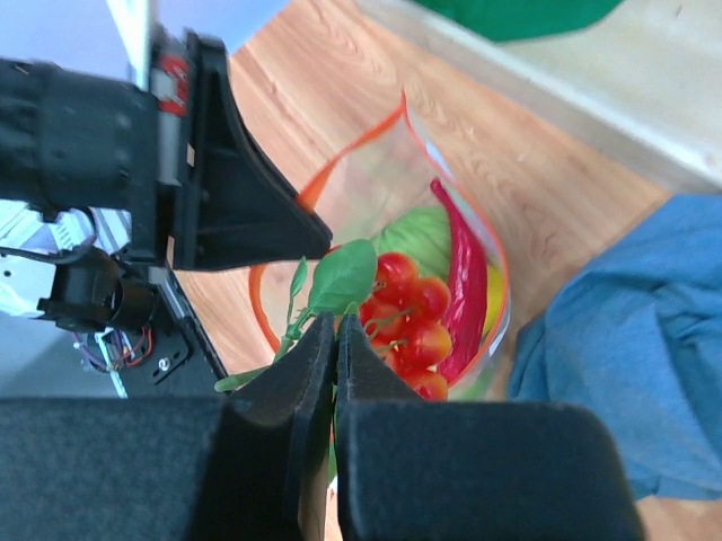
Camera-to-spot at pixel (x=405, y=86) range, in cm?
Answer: About 54.2 cm
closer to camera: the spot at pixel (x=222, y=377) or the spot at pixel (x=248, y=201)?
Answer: The spot at pixel (x=248, y=201)
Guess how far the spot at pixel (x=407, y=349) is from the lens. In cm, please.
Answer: About 22.7 cm
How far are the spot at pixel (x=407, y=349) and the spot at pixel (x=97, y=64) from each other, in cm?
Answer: About 63.4 cm
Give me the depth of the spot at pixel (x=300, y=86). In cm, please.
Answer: About 59.6 cm
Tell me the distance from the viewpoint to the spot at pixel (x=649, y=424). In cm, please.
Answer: About 27.8 cm
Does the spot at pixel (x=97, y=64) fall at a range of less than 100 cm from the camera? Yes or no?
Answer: Yes
